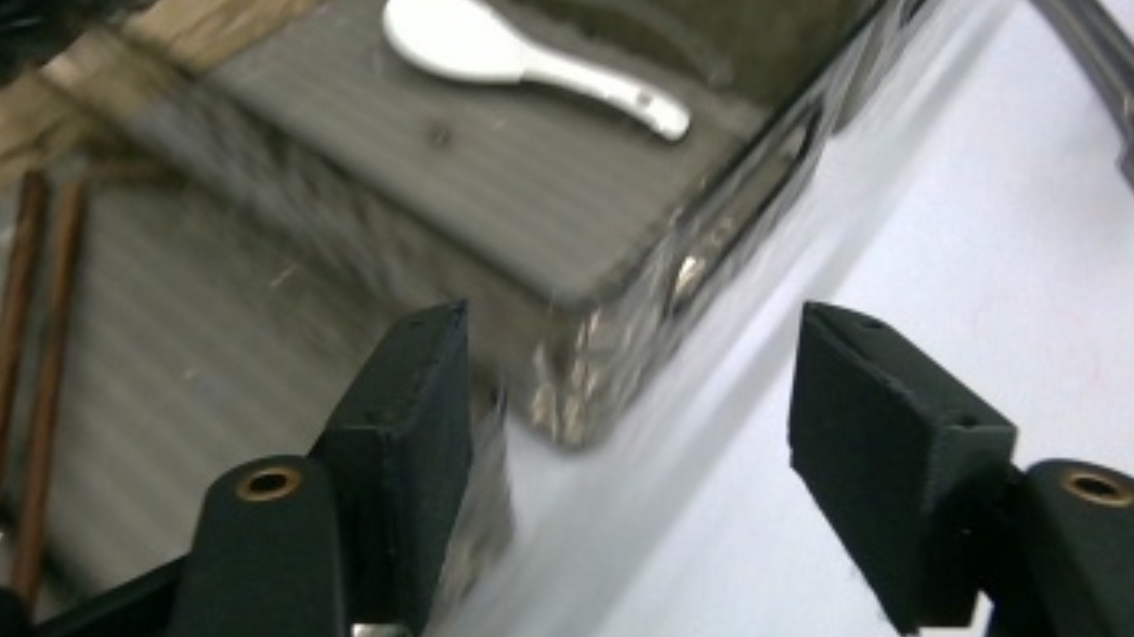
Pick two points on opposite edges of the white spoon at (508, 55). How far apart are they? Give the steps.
True span ≈ 13.8 cm
Opposite edges: (384, 6), (685, 127)
Span in the image = √((685 - 384)² + (127 - 6)²) = 324 px
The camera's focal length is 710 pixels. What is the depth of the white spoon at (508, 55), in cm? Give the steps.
Depth = focal length · true span / span in the image = 710 · 13.8 / 324 = 30.2 cm
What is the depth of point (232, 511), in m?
0.063
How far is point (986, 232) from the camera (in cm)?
25.7
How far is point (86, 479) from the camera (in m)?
0.203
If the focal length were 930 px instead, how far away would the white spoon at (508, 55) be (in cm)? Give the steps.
Depth = focal length · true span / span in the image = 930 · 13.8 / 324 = 39.6 cm
